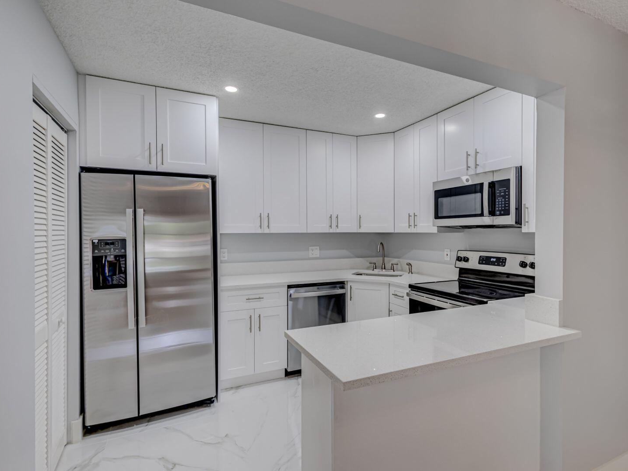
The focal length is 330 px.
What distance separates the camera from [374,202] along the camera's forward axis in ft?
11.8

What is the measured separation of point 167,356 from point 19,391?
1265 millimetres

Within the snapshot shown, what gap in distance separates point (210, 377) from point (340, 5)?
8.37ft

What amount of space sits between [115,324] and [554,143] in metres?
2.80

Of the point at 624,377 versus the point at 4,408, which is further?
the point at 624,377

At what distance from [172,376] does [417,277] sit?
2316 millimetres

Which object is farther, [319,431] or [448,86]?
[448,86]

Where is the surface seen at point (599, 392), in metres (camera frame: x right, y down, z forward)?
(1.44, 0.79, 1.61)

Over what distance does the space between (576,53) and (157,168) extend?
102 inches

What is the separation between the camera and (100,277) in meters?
2.22

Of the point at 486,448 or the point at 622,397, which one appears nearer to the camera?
the point at 486,448

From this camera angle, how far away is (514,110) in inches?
86.7

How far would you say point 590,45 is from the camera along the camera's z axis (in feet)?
5.07

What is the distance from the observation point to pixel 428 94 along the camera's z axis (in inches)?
99.2

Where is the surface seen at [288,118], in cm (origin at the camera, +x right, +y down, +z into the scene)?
(-24, -112, 312)

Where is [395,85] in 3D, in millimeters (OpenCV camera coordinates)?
(602, -1099, 2378)

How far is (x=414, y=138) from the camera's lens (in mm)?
3209

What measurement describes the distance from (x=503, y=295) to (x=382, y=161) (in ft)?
6.08

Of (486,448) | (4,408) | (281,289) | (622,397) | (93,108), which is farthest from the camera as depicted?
(281,289)

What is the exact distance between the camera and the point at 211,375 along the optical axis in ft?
8.41

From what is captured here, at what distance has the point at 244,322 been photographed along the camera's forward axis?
2844 millimetres

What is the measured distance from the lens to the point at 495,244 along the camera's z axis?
2.71 m

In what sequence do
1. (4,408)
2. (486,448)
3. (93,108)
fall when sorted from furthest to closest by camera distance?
(93,108) > (486,448) > (4,408)
